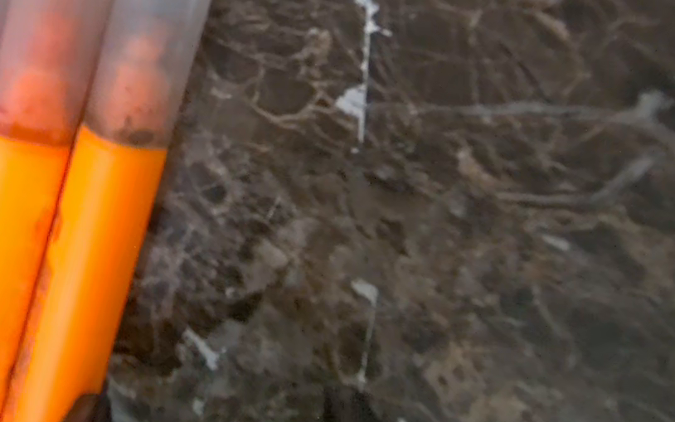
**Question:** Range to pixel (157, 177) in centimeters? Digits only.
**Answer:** 9.2

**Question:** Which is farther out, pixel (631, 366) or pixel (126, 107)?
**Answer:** pixel (631, 366)

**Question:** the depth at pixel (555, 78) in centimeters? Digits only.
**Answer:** 10.2

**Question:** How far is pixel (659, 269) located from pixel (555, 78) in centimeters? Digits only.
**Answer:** 3.6

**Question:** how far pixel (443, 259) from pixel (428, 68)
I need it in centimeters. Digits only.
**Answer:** 3.2

